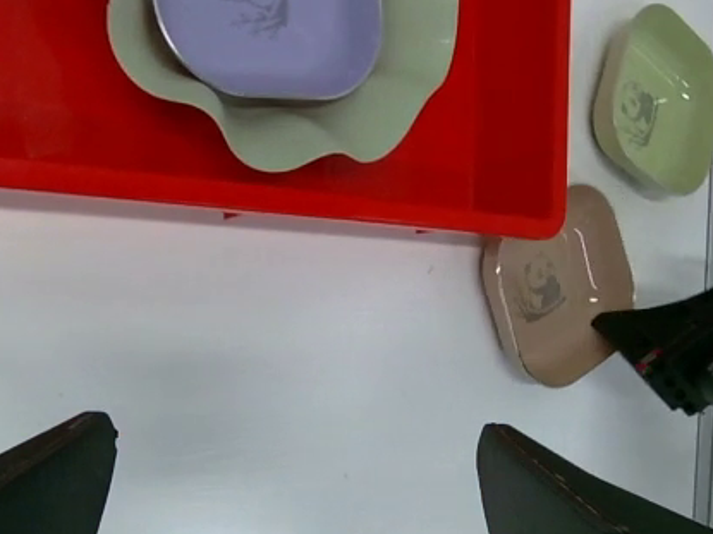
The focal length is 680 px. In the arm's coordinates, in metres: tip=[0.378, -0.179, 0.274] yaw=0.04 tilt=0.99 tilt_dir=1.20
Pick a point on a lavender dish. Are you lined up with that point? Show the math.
Lavender dish: at (263, 16)
Where the gripper would land if lowered straight down: (66, 380)
Gap right in the picture ≈ 0.105 m
Gap up in the picture ≈ 0.216 m
Picture right, in the arm's axes = (cos(yaw), sin(yaw)) = (cos(0.04), sin(0.04)) = (0.999, 0.040)
Picture up, in the arm's axes = (-sin(yaw), cos(yaw)) = (-0.040, 0.999)
Move = gap right × picture right + gap up × picture up = 0.105 × (0.999, 0.040) + 0.216 × (-0.040, 0.999) = (0.096, 0.220) m
Target = tip + move = (0.378, -0.179) + (0.096, 0.220) = (0.474, 0.041) m
Distance to move = √(0.096² + 0.220²) = 0.240 m
Lined up (within 0.02 m)? 0.240 ≥ 0.02, so no
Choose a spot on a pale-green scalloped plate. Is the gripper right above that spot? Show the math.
Pale-green scalloped plate: at (363, 126)
Where the gripper would land if lowered straight down: (66, 380)
Gap right in the picture ≈ 0.153 m
Gap up in the picture ≈ 0.149 m
Picture right, in the arm's axes = (cos(yaw), sin(yaw)) = (cos(0.04), sin(0.04)) = (0.999, 0.040)
Picture up, in the arm's axes = (-sin(yaw), cos(yaw)) = (-0.040, 0.999)
Move = gap right × picture right + gap up × picture up = 0.153 × (0.999, 0.040) + 0.149 × (-0.040, 0.999) = (0.147, 0.155) m
Target = tip + move = (0.378, -0.179) + (0.147, 0.155) = (0.525, -0.024) m
Distance to move = √(0.147² + 0.155²) = 0.214 m
Lined up (within 0.02 m)? 0.214 ≥ 0.02, so no
